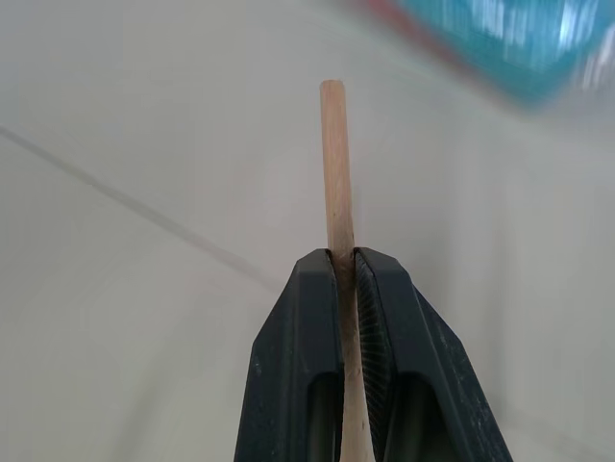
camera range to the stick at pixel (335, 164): 10.2 centimetres
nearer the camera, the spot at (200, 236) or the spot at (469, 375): The spot at (469, 375)
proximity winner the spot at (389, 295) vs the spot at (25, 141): The spot at (389, 295)
